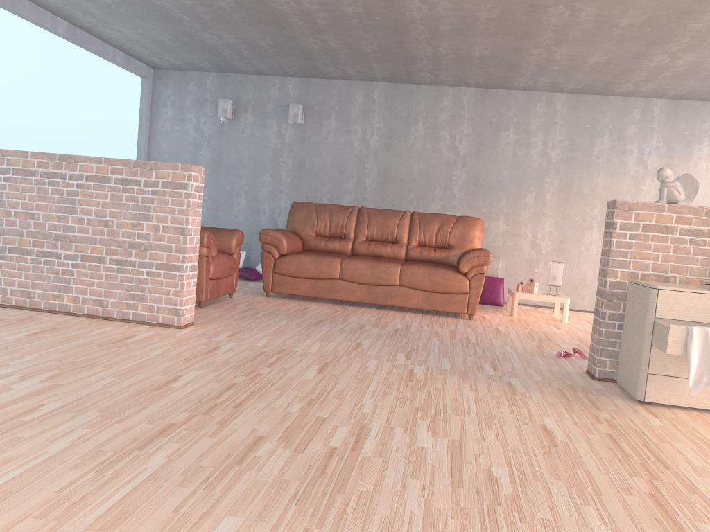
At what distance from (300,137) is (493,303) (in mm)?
3034

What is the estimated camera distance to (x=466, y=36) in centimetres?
529

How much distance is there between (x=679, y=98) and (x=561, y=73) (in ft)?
5.20

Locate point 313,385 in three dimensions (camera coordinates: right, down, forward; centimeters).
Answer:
(-20, 57, 292)

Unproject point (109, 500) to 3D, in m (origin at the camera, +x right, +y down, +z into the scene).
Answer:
(-0.65, 0.62, 1.62)

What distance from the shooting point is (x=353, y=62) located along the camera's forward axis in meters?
6.52

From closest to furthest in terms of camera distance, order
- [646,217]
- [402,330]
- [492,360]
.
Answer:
[646,217] < [492,360] < [402,330]

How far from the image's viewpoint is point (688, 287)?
3220 millimetres

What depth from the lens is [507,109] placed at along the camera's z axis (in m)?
7.10

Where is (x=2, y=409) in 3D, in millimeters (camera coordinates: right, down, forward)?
(-1271, 519, 2216)

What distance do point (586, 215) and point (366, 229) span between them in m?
2.62

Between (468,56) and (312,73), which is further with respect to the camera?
(312,73)

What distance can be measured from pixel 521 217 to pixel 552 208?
1.19 feet

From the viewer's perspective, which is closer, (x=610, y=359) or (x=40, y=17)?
(x=610, y=359)

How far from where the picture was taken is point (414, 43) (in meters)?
5.64

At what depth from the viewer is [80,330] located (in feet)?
12.0

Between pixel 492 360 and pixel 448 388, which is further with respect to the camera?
pixel 492 360

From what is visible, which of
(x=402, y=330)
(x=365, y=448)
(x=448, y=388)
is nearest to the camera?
(x=365, y=448)

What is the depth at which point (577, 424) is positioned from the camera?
2.69 metres

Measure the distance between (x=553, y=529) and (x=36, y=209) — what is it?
373cm

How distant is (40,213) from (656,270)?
386cm

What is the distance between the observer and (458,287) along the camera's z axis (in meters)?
5.56

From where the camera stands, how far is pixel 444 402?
2843 millimetres
